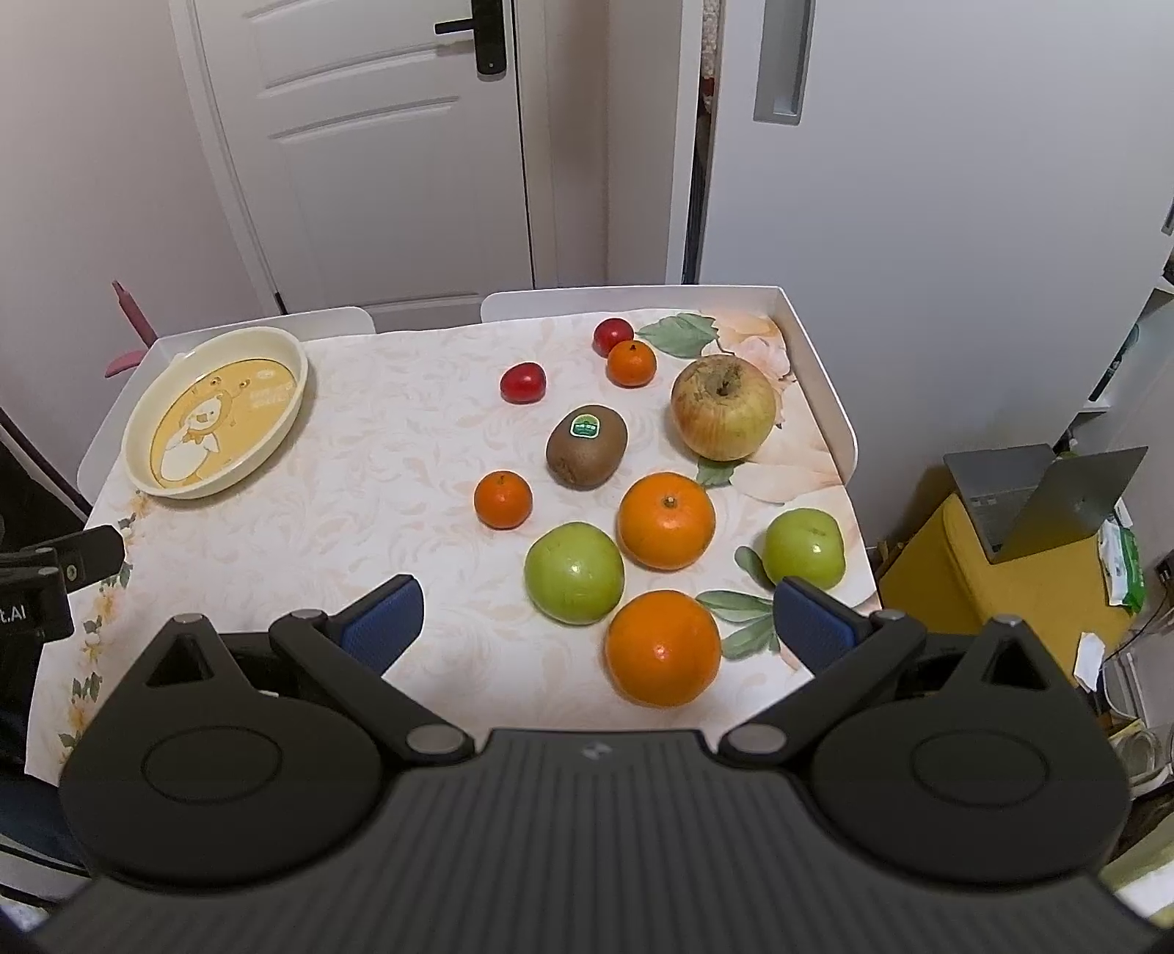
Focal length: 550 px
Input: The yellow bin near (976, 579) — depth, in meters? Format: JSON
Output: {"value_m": 0.663}
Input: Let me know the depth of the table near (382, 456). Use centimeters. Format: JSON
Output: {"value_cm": 39.1}
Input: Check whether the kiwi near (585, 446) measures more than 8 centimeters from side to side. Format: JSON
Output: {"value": false}
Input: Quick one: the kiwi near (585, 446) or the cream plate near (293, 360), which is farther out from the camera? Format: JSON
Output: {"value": "cream plate"}
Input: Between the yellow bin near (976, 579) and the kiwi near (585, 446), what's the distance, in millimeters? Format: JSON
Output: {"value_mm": 690}
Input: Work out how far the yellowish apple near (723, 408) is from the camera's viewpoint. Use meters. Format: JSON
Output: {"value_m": 0.346}
